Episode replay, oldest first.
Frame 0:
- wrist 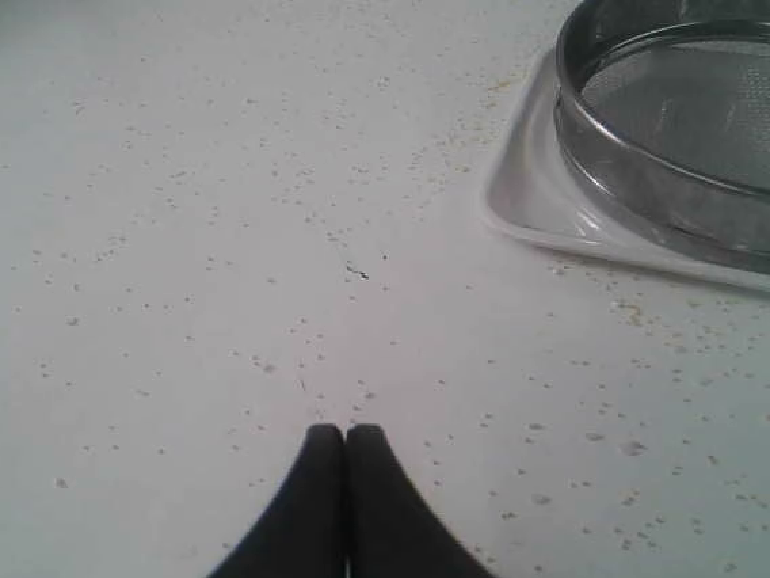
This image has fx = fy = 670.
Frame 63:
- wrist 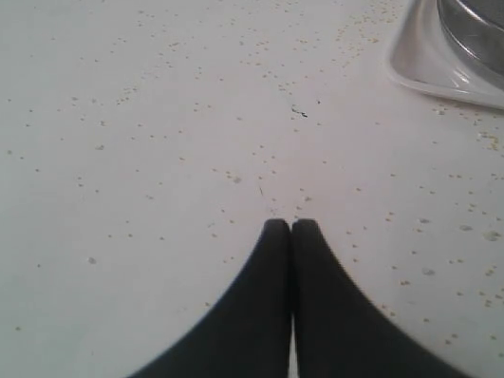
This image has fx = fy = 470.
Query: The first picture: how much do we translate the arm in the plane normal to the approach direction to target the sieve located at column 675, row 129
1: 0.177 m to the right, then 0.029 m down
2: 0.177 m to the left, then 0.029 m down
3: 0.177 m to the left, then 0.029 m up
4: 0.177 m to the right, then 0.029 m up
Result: 4
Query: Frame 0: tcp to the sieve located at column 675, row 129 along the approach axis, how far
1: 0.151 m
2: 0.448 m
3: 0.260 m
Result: 3
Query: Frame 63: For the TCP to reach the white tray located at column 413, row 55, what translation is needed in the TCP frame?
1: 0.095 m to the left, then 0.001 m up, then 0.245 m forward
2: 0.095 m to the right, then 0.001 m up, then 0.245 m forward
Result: 2
